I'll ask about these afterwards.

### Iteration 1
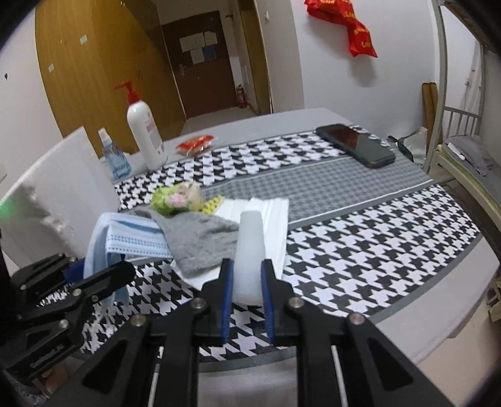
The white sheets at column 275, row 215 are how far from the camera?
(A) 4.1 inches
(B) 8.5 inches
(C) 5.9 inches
B

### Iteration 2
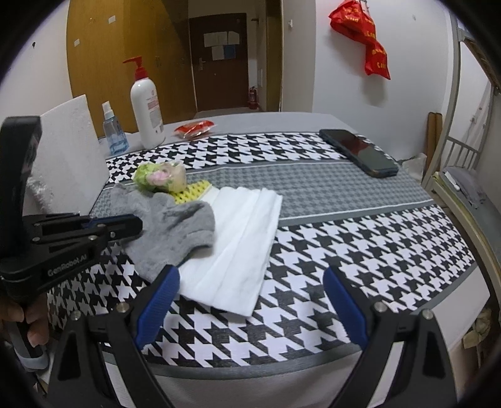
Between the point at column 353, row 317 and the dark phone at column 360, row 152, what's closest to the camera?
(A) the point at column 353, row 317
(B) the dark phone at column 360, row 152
A

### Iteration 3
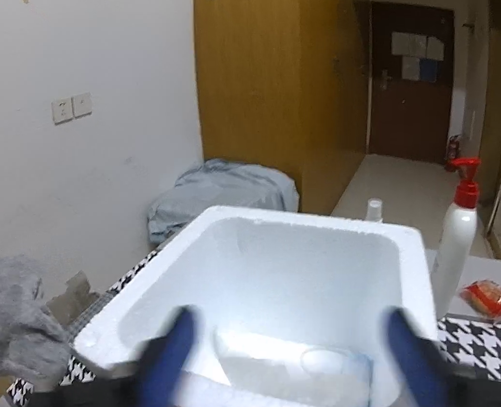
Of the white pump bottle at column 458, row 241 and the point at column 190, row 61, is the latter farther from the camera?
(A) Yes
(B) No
A
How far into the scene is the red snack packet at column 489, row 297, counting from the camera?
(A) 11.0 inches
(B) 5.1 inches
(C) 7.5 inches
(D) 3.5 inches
A
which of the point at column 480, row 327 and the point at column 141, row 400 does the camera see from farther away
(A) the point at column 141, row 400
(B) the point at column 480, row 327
B

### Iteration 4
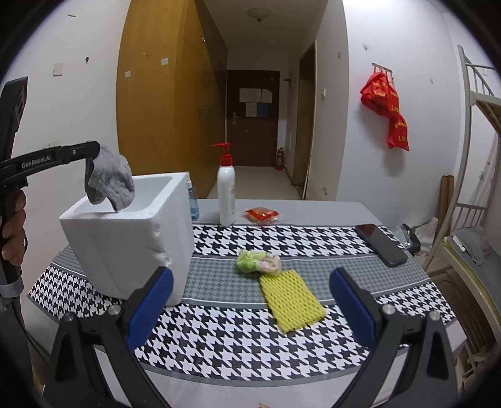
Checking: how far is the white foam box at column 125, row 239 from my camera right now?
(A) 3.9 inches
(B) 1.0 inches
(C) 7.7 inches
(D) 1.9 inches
C
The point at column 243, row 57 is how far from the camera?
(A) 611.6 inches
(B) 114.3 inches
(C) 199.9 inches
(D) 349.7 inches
B
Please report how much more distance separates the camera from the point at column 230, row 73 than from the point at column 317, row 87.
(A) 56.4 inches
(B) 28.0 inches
A
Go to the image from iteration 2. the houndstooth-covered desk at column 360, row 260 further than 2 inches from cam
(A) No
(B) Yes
B
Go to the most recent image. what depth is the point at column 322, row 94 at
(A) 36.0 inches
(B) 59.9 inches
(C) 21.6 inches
B
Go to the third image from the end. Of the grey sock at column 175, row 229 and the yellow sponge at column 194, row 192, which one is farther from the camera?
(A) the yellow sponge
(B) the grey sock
A
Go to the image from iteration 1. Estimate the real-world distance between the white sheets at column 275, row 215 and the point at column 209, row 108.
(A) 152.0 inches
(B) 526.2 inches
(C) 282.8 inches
A
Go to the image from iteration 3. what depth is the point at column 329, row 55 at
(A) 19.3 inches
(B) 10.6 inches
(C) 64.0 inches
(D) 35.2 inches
C
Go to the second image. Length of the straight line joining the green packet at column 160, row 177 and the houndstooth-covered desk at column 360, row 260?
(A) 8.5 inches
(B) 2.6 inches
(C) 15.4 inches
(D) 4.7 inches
A
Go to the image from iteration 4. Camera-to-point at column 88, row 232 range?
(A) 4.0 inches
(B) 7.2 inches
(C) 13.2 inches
B
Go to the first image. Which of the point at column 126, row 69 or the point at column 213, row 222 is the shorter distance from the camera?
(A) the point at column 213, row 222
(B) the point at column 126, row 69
A
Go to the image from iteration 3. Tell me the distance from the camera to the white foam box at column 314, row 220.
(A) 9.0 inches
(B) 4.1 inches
A
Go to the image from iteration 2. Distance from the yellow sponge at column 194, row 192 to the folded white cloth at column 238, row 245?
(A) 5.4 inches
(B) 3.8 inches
B
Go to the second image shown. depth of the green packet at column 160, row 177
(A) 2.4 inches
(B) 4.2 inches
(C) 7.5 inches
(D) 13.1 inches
C
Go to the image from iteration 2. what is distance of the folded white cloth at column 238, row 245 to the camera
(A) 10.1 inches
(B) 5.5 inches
B
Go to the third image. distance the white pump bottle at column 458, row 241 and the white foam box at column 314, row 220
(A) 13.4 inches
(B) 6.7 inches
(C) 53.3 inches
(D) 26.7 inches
B
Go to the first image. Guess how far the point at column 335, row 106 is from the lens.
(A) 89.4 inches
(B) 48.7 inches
B
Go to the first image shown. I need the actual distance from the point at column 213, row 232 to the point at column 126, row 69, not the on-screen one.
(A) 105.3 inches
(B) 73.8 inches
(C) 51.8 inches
B
